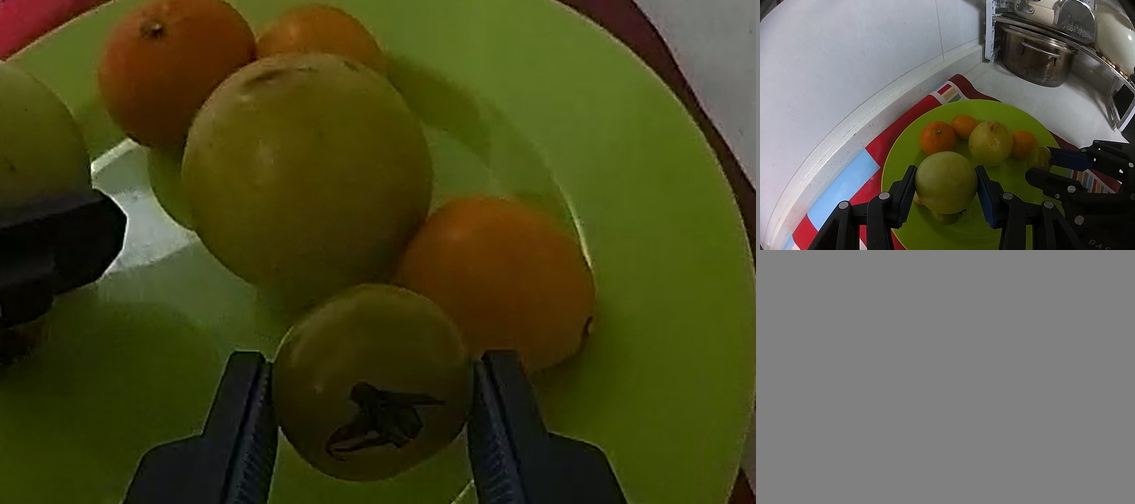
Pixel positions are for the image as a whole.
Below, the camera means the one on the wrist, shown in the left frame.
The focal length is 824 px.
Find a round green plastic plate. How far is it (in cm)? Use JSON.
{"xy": [641, 170], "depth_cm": 16.8}
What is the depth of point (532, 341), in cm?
14.0
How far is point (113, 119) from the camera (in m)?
0.203
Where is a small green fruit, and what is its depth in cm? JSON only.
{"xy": [375, 380], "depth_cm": 10.6}
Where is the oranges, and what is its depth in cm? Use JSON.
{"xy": [177, 66], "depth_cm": 19.2}
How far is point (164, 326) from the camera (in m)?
0.179
